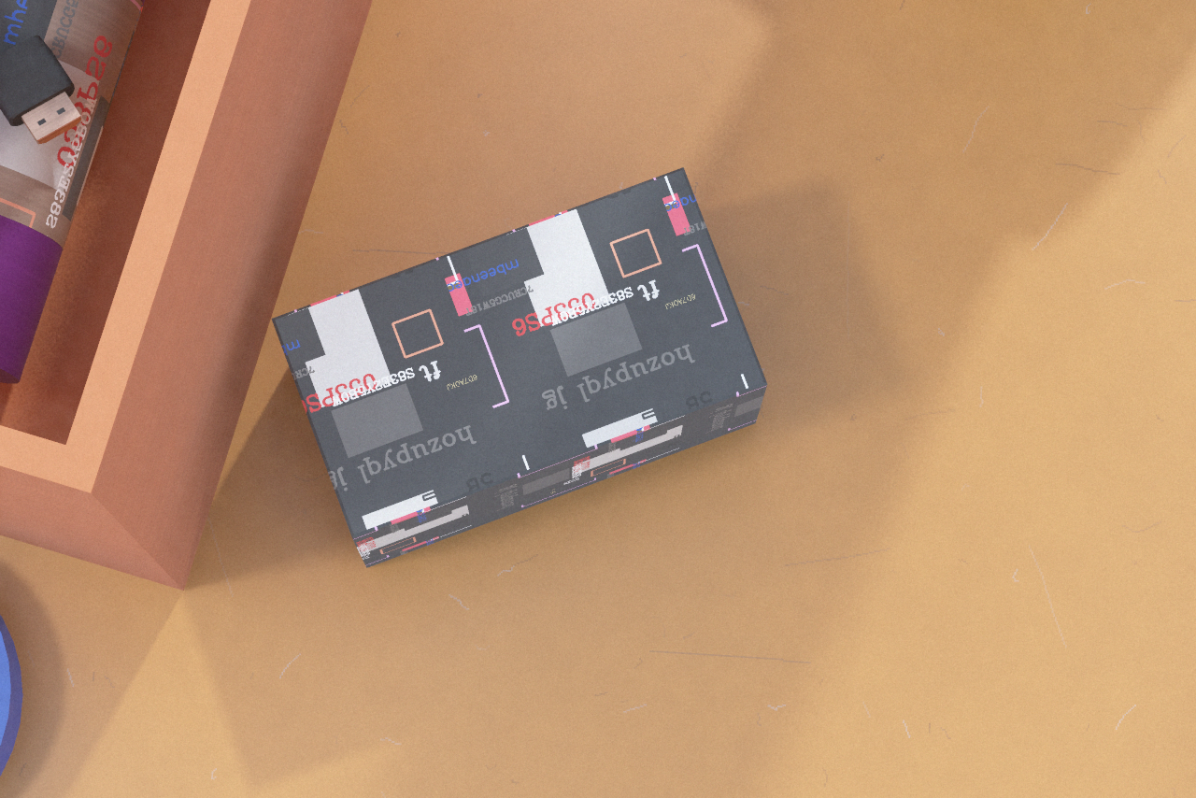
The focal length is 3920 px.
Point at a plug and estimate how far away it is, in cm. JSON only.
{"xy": [36, 91], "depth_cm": 108.7}
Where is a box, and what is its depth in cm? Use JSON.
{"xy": [523, 367], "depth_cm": 107.3}
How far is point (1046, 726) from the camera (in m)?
1.13
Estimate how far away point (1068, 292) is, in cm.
115.3
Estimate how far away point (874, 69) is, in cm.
116.3
